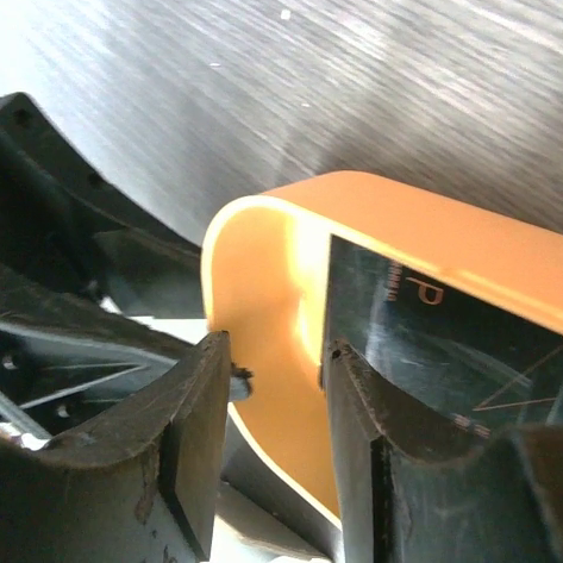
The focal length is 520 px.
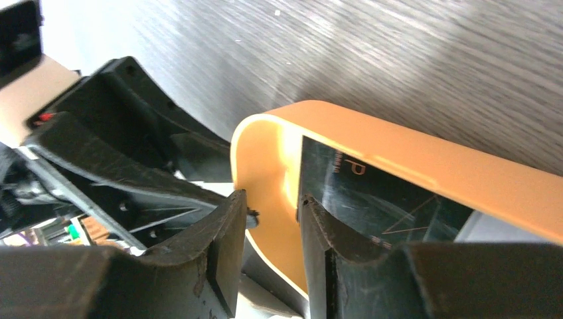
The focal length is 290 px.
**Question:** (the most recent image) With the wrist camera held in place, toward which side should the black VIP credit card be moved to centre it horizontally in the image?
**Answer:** Left

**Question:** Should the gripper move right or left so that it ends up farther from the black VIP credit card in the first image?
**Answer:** Left

